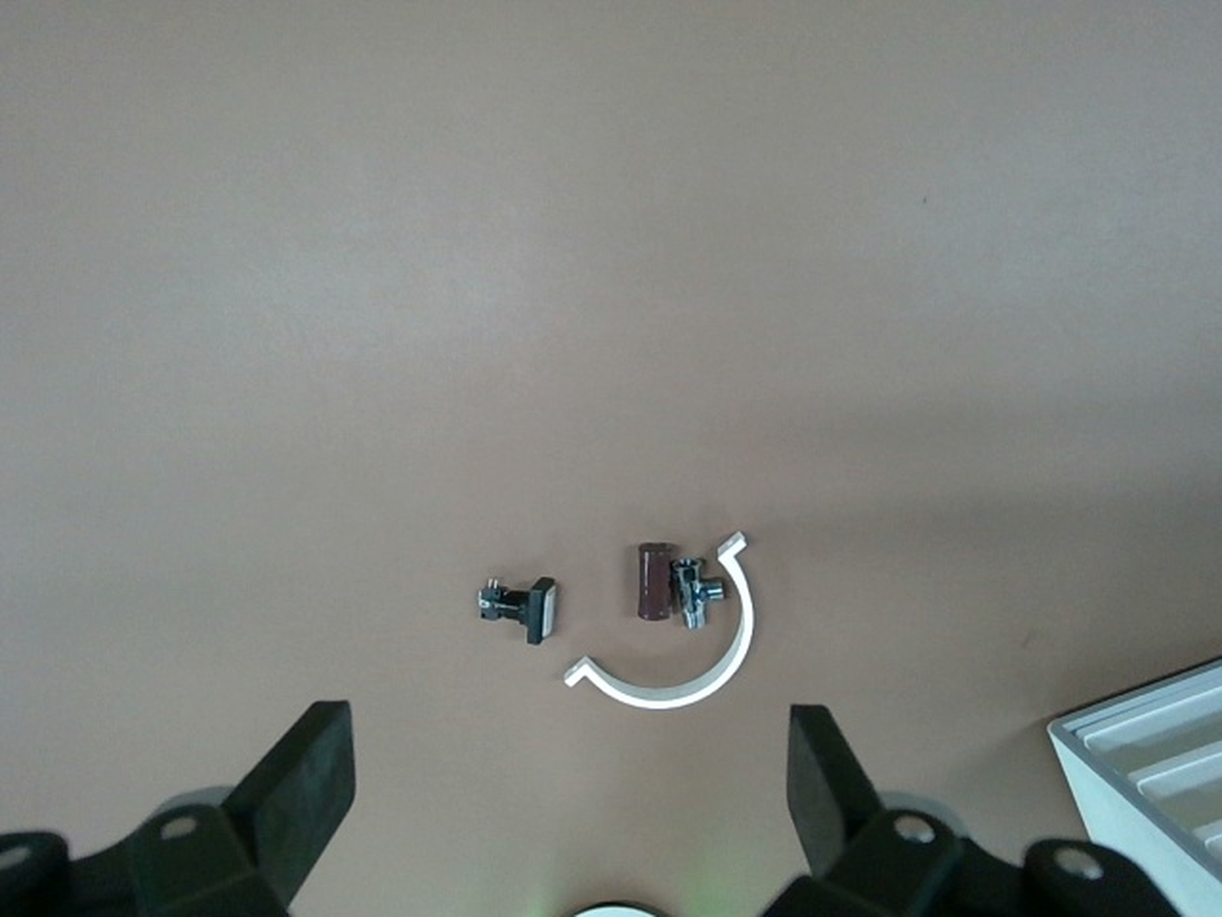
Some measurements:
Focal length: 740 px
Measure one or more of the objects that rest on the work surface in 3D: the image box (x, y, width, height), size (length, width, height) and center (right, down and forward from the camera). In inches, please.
1. white curved plastic strip: [563, 531, 191, 180], [7.6, 3.7, 0.9], [2.4, 6.3, 25.1] in

